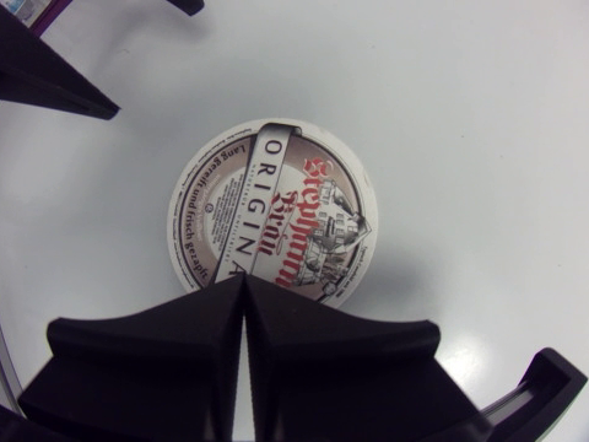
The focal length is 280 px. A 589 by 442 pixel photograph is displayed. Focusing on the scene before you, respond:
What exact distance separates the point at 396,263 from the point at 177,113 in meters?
0.142

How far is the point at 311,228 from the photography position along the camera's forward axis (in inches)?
4.70

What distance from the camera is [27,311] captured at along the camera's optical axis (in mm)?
152

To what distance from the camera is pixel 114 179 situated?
0.487 feet

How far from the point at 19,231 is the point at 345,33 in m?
0.321

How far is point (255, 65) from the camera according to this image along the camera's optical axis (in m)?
0.141

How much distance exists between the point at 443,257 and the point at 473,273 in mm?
17

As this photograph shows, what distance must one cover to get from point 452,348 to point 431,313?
0.068 ft

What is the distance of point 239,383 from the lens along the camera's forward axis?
11.9 centimetres

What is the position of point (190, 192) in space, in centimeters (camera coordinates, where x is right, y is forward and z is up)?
(-5.2, 13.4, 1.4)

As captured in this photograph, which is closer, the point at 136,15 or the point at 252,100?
the point at 252,100

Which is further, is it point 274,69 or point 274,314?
point 274,69

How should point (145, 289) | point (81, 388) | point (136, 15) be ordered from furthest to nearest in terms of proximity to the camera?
point (136, 15) > point (145, 289) > point (81, 388)

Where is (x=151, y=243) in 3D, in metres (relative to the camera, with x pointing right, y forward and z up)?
(-0.076, 0.135, -0.013)

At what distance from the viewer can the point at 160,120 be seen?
0.148m

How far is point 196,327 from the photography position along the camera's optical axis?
2.46 inches

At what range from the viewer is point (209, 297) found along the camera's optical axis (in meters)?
0.092

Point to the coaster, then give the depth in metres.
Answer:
(271, 221), 0.123 metres
